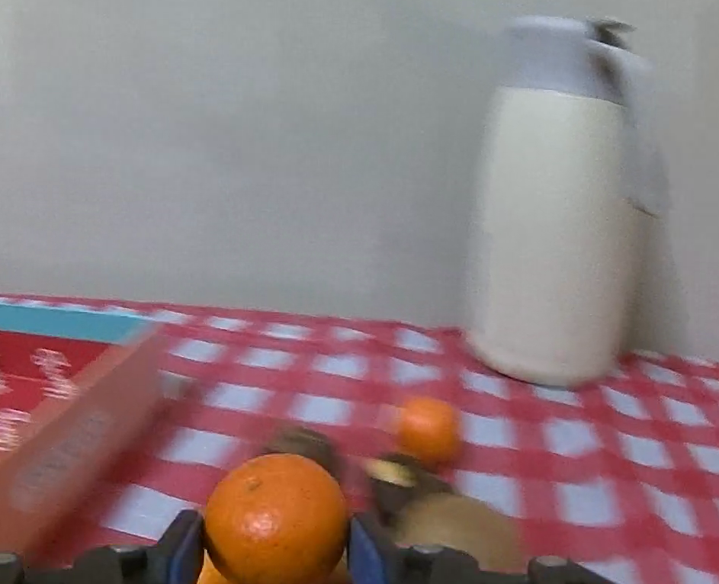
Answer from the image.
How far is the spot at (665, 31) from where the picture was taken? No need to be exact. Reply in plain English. Estimated at 44 centimetres.
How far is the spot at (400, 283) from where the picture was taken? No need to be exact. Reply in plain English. Estimated at 55 centimetres.
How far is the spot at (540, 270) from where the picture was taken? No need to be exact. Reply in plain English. Estimated at 39 centimetres.
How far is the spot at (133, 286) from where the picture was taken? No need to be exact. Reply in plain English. Estimated at 59 centimetres.
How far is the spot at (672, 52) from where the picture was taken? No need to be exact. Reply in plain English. Estimated at 44 centimetres.
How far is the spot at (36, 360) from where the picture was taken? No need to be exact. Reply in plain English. Estimated at 36 centimetres.
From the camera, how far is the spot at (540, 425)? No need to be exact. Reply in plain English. That's 35 centimetres.
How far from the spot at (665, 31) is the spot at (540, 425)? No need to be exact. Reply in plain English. About 38 centimetres.
